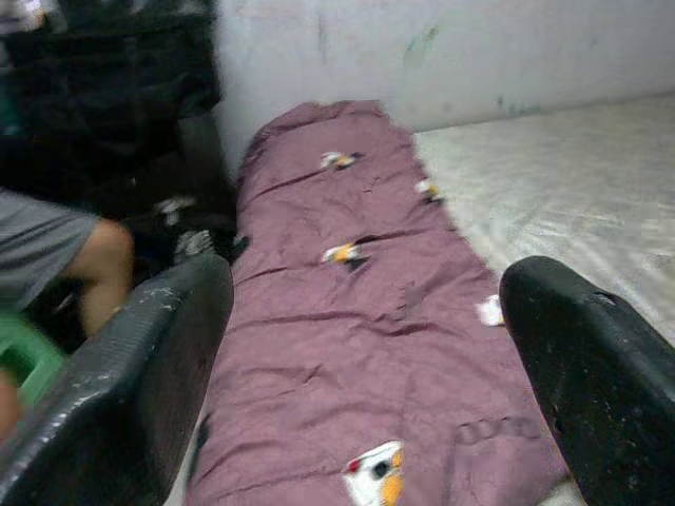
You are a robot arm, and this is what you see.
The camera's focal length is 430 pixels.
**Question:** So how far away from us is the spot at x=83, y=300 in this picture? (Unit: centimetres)
**Answer:** 96 cm

**Question:** Is it the spot at x=392, y=414 or the spot at x=602, y=277 that's farther from the camera?
**Answer:** The spot at x=602, y=277

**Question:** Camera-wise, the spot at x=391, y=411 or the spot at x=19, y=138, which is closer?
**Answer:** The spot at x=391, y=411

**Question:** Give the 3D distance separating the spot at x=510, y=190 and the spot at x=391, y=411. (Unit: centimetres)
**Answer:** 68 cm

**Question:** From this vantage point, how far off is the spot at x=180, y=134? (Unit: centimetres)
**Answer:** 106 cm

**Question:** camera to the spot at x=510, y=190 distance pls
(Unit: centimetres)
**Answer:** 100 cm

